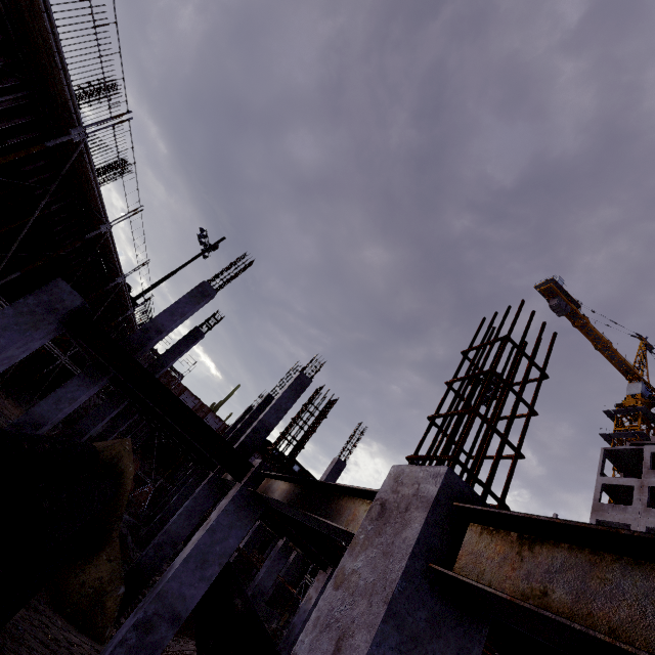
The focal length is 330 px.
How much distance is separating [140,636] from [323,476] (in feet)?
41.6

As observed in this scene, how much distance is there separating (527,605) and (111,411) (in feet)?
53.3

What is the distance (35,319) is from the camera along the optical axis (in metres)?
5.58

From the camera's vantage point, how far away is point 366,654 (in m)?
1.50

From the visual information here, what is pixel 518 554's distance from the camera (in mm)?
1596

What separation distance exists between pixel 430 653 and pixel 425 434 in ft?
4.25

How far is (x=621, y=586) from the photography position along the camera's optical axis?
1.22 metres

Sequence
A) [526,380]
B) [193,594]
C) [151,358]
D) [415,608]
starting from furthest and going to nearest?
1. [151,358]
2. [193,594]
3. [526,380]
4. [415,608]

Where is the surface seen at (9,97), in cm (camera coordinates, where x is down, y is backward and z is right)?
(-559, -797, -773)

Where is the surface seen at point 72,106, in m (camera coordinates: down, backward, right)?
(-5.20, -7.71, -6.02)

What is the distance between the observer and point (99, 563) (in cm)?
828

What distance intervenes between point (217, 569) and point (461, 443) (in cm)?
532

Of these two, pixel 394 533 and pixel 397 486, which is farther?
pixel 397 486

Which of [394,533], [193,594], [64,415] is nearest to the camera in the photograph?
[394,533]

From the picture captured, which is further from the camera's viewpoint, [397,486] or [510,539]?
[397,486]

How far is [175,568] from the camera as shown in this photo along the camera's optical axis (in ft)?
17.3

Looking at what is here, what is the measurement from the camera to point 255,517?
19.4 feet

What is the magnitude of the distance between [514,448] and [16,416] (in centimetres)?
1916

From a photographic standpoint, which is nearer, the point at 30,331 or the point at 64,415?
the point at 30,331

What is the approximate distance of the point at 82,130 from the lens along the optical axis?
328 inches

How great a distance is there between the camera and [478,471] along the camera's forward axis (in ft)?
8.33

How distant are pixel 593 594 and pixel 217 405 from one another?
177ft

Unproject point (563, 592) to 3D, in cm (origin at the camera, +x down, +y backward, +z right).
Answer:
(109, -135, 97)
